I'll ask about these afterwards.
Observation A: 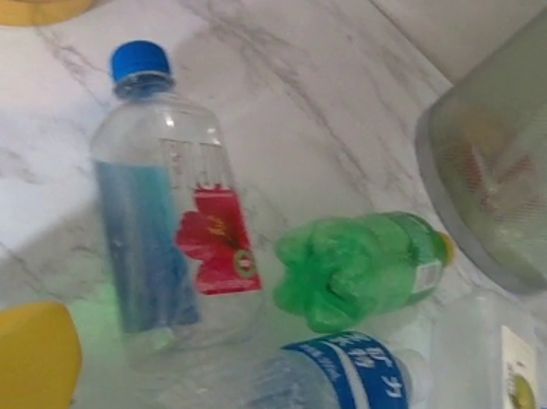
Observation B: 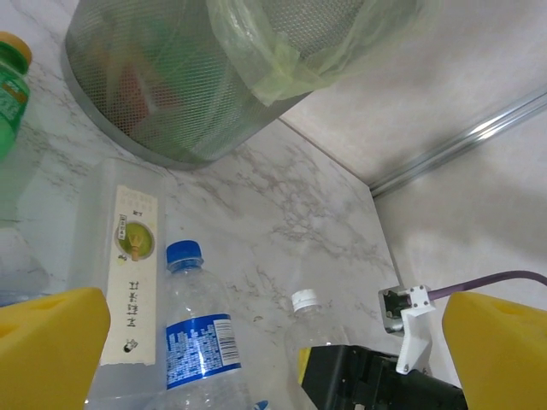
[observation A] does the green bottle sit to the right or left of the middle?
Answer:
right
